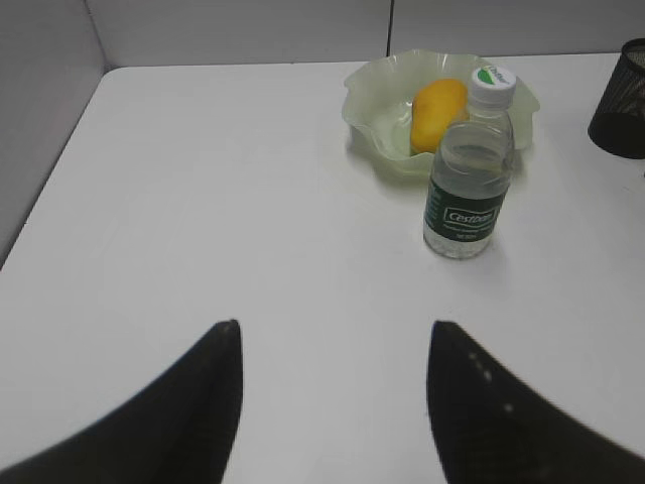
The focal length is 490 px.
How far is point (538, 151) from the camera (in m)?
0.561
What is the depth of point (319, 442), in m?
0.345
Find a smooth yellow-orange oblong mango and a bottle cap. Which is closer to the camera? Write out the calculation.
Smooth yellow-orange oblong mango: pixel (439, 101), depth ≈ 53.6 cm
Bottle cap: pixel (491, 90), depth ≈ 34.2 cm
Compare the depths: 34.2 < 53.6
Answer: bottle cap
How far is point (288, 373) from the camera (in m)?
0.381
